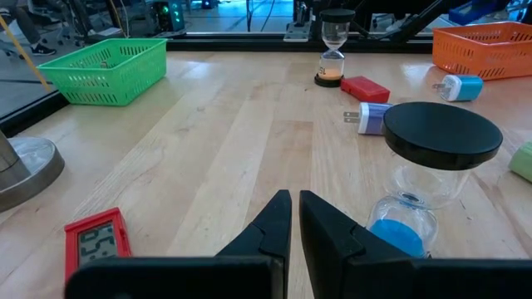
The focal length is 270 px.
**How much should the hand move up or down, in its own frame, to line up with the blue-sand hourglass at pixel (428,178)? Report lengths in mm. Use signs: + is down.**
-3

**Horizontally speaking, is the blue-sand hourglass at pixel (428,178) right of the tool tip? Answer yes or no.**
yes

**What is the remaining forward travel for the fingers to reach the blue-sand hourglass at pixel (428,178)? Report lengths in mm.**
13

